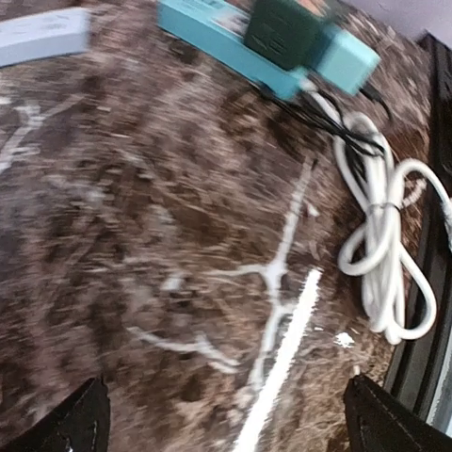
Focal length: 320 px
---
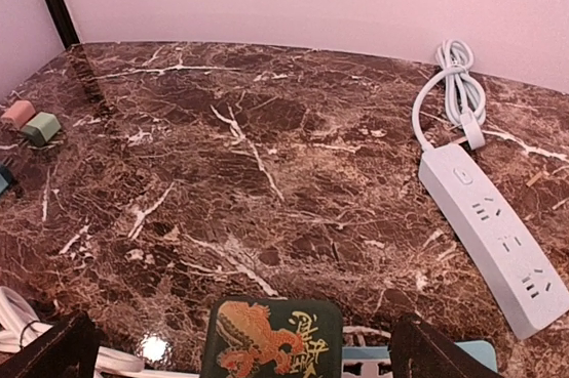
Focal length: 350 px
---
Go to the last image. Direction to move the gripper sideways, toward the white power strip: right.
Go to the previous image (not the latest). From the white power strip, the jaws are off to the right as seen in the photo.
